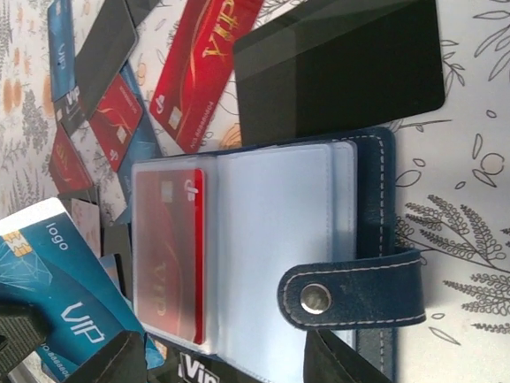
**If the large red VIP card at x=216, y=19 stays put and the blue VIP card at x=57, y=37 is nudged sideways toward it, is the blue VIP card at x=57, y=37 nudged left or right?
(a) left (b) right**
b

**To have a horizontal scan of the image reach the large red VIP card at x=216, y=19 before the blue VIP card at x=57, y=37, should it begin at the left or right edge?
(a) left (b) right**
b

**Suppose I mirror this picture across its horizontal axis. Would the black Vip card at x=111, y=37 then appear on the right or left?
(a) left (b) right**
a

